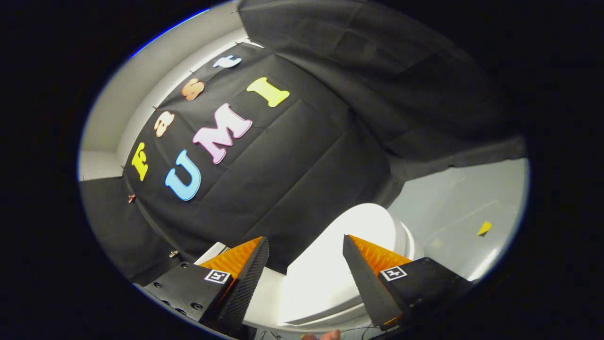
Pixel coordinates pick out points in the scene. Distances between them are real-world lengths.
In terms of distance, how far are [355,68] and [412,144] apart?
22.85 inches

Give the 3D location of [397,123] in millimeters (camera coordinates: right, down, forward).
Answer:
(503, -342, 709)

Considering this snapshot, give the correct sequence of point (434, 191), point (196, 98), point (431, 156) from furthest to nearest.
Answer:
point (196, 98)
point (431, 156)
point (434, 191)

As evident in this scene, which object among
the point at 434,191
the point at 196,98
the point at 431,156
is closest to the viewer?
the point at 434,191

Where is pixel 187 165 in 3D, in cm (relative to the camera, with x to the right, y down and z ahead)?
(-74.5, -8.2, 75.1)

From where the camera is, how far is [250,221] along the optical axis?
77.3 cm

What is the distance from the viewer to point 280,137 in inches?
31.43

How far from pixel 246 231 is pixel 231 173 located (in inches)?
14.76

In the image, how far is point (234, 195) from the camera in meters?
0.766

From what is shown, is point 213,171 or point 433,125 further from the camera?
point 213,171

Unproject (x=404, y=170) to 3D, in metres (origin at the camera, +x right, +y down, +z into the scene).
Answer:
(0.636, -0.044, 0.864)

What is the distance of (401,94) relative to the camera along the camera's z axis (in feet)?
1.772

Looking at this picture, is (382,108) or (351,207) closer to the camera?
(382,108)

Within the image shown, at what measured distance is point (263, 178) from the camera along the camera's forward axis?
2.570 ft

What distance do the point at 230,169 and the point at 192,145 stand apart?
0.350 m

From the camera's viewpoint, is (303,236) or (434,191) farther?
(303,236)

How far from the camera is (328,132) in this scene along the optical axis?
83.3 centimetres

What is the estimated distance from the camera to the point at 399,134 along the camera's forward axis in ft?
2.492

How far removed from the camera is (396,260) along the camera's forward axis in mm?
91

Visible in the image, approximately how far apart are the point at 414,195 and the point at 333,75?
888mm

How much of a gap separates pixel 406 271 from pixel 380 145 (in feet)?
3.234

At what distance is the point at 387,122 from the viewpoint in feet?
2.481

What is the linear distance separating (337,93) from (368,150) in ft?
1.507
